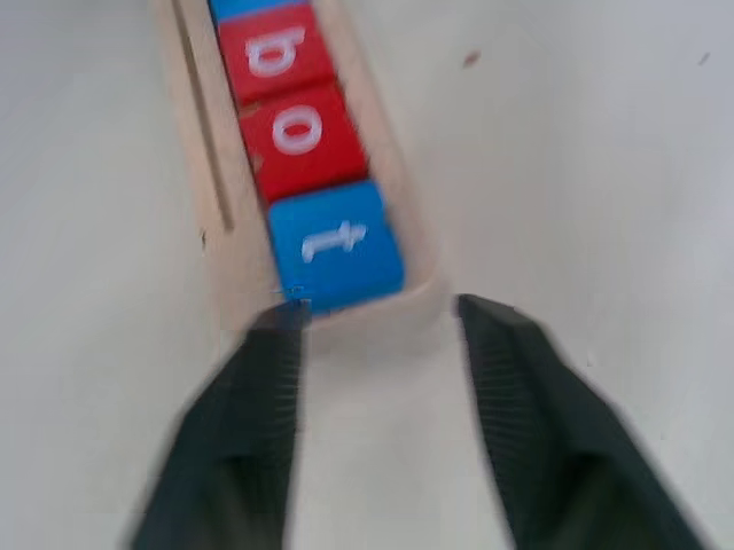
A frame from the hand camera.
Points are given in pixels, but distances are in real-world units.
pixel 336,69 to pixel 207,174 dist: 4.9 centimeters
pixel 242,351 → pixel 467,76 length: 12.7 centimeters
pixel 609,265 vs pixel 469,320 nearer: Pixel 469,320
